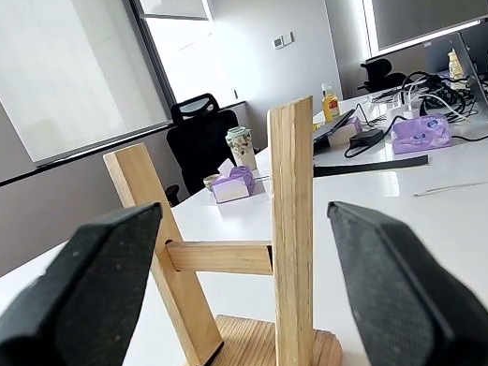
Q: Which direction, left or right from the camera's perspective, does the black strip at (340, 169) travel if someone pushes it directly toward the cup? Return JSON.
A: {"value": "left"}
Q: Which edge of the image, left or right, should be trimmed inward to remove the black strip while keeping the cup? Return JSON.
A: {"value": "right"}
